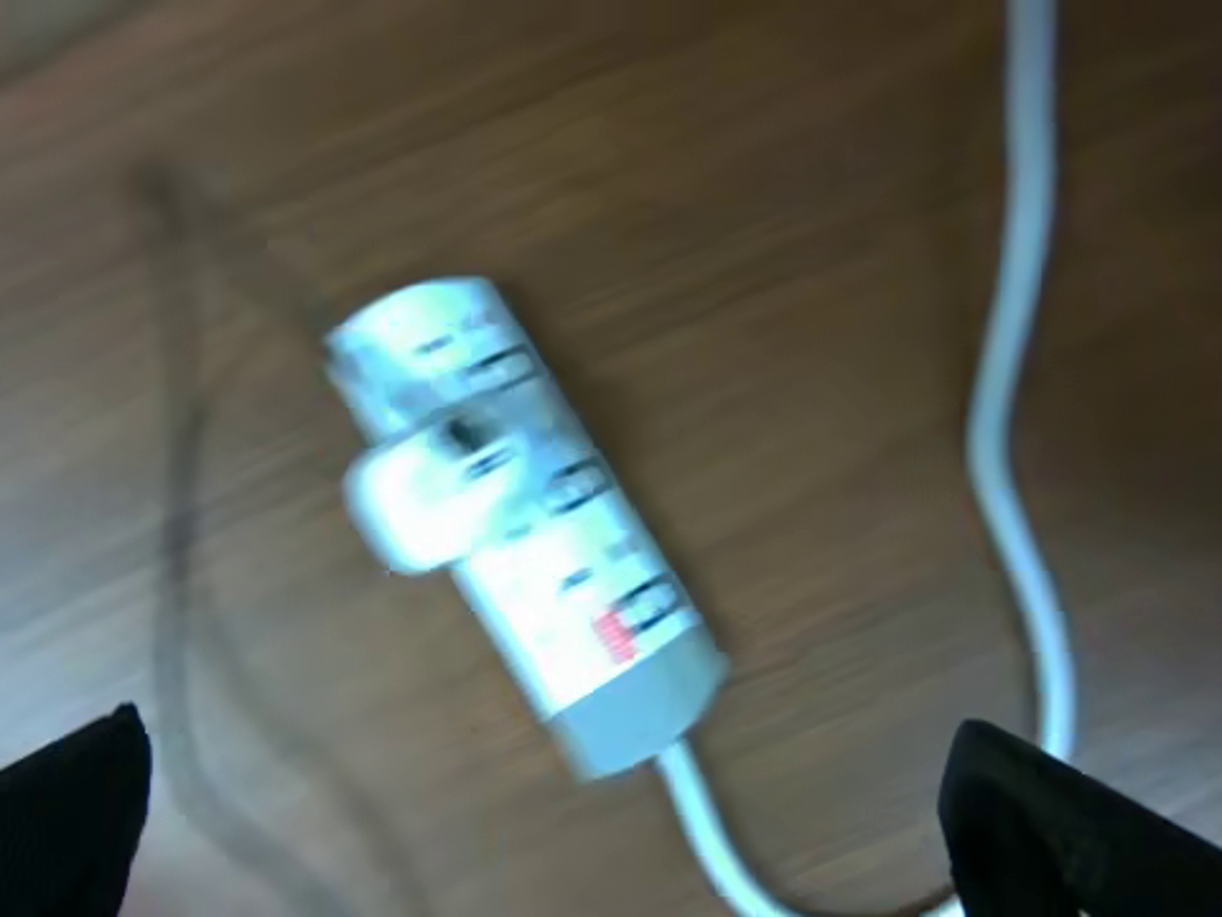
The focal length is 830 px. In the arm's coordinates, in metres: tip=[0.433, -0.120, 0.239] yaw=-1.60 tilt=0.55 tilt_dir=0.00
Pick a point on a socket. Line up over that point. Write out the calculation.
Socket: at (530, 576)
Spot straight below the gripper: (558, 617)
Offset right in the picture ≈ -0.010 m
Offset up in the picture ≈ 0.015 m
Picture right, in the arm's axes = (cos(yaw), sin(yaw)) = (cos(-1.60), sin(-1.60)) = (-0.029, -1.000)
Picture up, in the arm's axes = (-sin(yaw), cos(yaw)) = (1.000, -0.029)
Move = offset right * picture right + offset up * picture up = -0.010 * (-0.029, -1.000) + 0.015 * (1.000, -0.029) = (0.015, 0.010) m
New position = tip + move = (0.433, -0.120) + (0.015, 0.010) = (0.448, -0.110) m
Distance to move = sqrt(0.015^2 + 0.010^2) = 0.018 m
Already lined up (within 0.02 m)? 0.018 < 0.02, so yes
